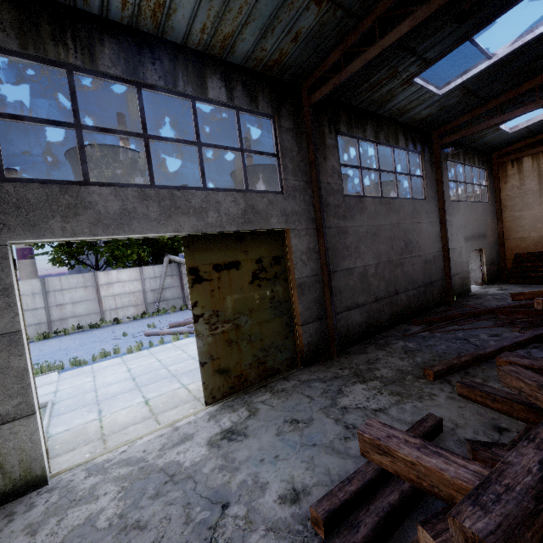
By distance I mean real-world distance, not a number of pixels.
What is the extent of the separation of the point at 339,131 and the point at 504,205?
14779 mm

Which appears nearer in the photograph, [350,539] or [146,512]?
[350,539]

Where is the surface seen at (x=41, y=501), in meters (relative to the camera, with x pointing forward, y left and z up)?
(4.02, 3.41, -3.41)

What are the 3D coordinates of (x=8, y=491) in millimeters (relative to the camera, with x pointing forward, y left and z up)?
(4074, 3941, -3304)

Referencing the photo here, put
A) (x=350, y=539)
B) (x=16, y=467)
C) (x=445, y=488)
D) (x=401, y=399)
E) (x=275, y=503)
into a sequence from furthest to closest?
(x=401, y=399) > (x=16, y=467) > (x=275, y=503) > (x=350, y=539) > (x=445, y=488)

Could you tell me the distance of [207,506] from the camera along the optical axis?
359 centimetres

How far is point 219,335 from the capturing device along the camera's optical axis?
6332 millimetres

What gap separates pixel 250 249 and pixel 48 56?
4.98 metres

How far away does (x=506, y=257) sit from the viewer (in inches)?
675

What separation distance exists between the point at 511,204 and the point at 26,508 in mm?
23483

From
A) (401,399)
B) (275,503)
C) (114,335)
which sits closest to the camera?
(275,503)

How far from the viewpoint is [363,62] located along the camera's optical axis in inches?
242

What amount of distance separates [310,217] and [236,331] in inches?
149

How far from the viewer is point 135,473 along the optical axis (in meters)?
4.37

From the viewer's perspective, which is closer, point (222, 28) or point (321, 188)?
point (222, 28)

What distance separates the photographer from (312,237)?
786 centimetres

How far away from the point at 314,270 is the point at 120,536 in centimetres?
639

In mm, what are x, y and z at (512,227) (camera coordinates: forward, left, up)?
(16734, -14878, 2693)

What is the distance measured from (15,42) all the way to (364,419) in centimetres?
856

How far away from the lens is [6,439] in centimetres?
407

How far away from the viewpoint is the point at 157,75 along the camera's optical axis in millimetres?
5484

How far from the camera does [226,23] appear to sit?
217 inches

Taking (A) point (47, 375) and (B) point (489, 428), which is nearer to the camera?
(B) point (489, 428)
